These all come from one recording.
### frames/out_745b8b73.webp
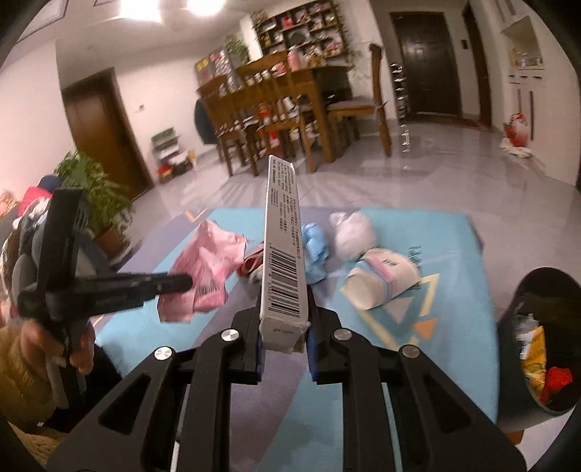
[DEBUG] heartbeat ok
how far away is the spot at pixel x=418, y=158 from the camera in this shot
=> 1.42 m
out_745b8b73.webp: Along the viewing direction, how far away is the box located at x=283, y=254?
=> 0.10 m
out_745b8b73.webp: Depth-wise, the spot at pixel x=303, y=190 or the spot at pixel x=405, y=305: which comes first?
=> the spot at pixel x=405, y=305
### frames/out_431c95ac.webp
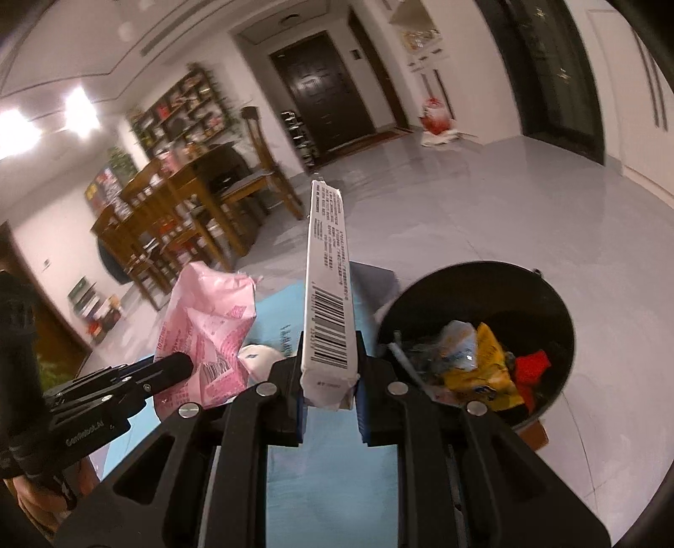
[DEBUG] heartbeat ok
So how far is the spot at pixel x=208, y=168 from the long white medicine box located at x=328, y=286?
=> 1.87 m
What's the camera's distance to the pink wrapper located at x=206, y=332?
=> 0.15 m
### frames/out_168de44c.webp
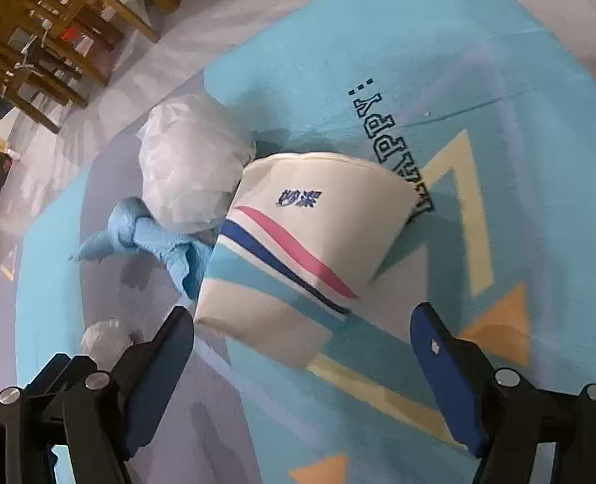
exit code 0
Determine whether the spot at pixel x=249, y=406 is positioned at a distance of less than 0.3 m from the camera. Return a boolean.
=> true
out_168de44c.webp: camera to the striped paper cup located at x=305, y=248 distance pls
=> 0.13 m
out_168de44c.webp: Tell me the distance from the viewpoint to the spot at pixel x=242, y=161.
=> 0.18 m
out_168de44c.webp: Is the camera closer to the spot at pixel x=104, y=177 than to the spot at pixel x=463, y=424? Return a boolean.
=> false
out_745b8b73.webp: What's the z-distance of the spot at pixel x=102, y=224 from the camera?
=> 1.05 m
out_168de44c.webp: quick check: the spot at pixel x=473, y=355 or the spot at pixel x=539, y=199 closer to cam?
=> the spot at pixel x=473, y=355
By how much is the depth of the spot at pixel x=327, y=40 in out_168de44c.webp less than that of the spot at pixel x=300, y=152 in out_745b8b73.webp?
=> 1.87 m
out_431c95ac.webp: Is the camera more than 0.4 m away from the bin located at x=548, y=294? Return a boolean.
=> false
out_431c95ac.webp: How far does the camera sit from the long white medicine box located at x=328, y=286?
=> 0.10 m
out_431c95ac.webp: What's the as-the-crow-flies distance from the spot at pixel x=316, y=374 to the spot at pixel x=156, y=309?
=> 2.21 m
